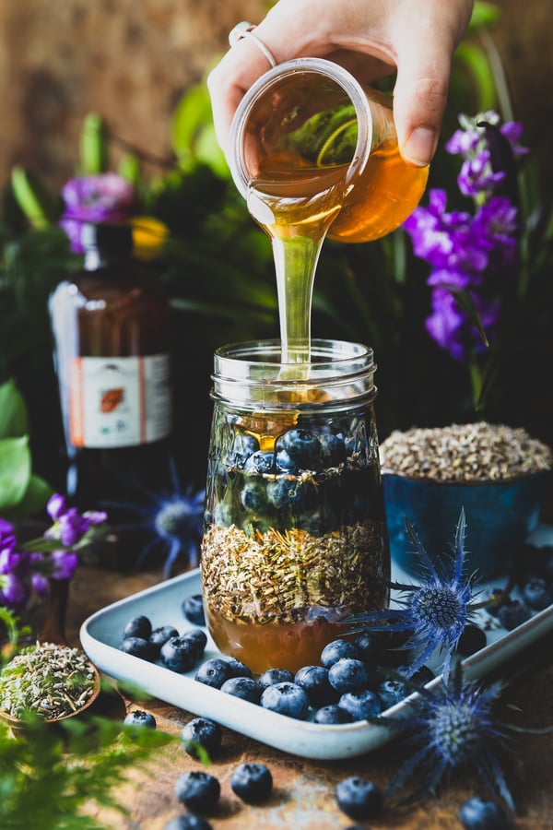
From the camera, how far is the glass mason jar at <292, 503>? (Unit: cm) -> It's about 54.1 cm away.
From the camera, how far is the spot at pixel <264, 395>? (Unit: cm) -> It's about 54.7 cm away.
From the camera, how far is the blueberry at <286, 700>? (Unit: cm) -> It's about 51.6 cm away.
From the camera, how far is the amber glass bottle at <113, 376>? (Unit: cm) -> It's about 70.6 cm away.
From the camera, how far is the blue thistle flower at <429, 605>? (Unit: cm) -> It's about 54.0 cm away.
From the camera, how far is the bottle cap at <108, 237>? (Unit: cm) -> It's about 71.3 cm away.
